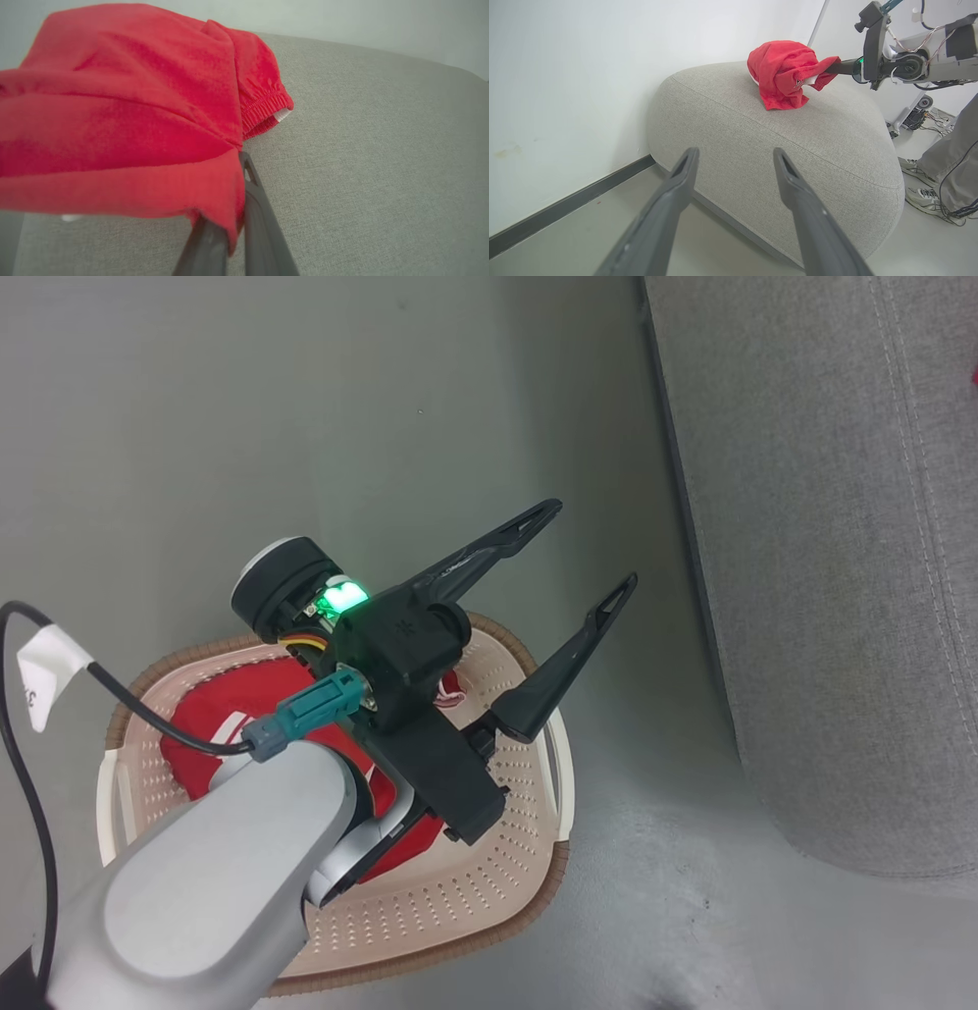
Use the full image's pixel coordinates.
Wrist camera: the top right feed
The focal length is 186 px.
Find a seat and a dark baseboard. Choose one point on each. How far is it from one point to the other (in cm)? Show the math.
Seat: at (832, 134), depth ≈ 32.9 cm
Dark baseboard: at (565, 207), depth ≈ 40.1 cm
Gap in the image plane ≈ 57.9 cm
Depth gap = 40.1 - 32.9 = 7.2 cm
Straight-line distance = √(gap in the image plane² + depth gap²) = √(57.9² + 7.2²) = 58.3 cm
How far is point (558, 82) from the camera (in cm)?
28.4
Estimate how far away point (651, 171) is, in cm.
57.5
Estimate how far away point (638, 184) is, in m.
0.530
